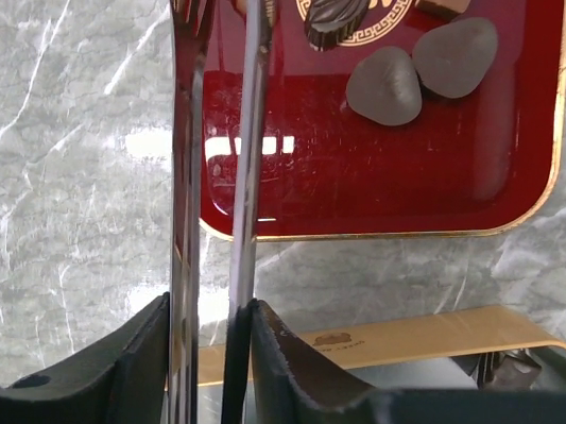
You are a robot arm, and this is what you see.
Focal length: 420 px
A grasp on the chocolate @ (383,87) requires a jaw opening of about 30 mm.
